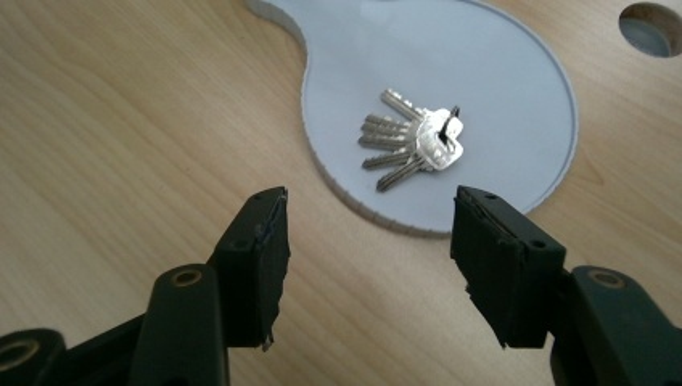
(1) Compute the depth difference, pixel (21, 172) minus pixel (105, 344). Tell me briefly.
Solution: The difference in camera distance, pixel (21, 172) minus pixel (105, 344), is 0.152 meters.
